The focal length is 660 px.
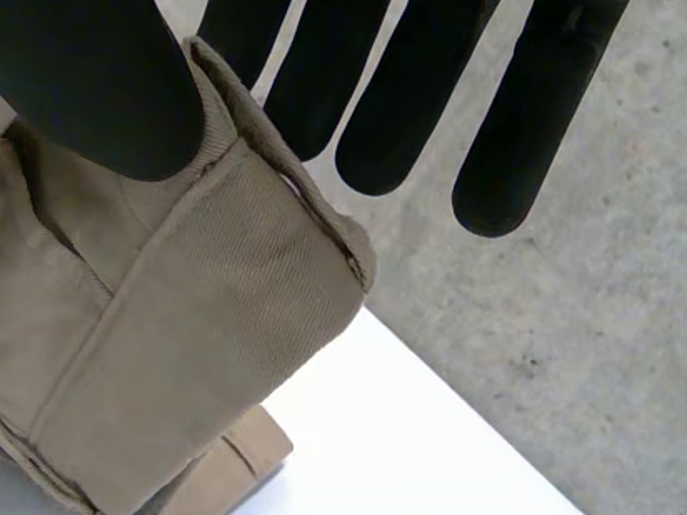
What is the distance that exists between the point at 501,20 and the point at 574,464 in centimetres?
43.8

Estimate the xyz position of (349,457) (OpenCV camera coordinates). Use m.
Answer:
(0.003, 0.139, 0.469)

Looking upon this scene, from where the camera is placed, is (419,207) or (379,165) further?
(419,207)

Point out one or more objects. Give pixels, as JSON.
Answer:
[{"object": "folded waistband", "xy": [160, 319]}]

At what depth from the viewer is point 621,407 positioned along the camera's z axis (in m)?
0.639

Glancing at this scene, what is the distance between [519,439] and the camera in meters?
0.677

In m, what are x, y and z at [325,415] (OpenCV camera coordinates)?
(-0.014, 0.116, 0.495)

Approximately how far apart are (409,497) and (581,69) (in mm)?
397

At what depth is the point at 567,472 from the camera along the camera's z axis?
0.661 meters

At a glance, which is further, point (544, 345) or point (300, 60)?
point (544, 345)

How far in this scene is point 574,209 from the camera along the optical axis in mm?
642

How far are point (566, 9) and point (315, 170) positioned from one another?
627mm

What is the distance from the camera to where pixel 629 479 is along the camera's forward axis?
25.19 inches

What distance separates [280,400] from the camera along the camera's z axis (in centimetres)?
47.3

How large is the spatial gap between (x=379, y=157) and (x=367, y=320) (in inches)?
22.19

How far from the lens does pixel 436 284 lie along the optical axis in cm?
70.2

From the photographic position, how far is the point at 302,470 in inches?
16.55

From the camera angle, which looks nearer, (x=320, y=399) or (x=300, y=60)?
(x=300, y=60)
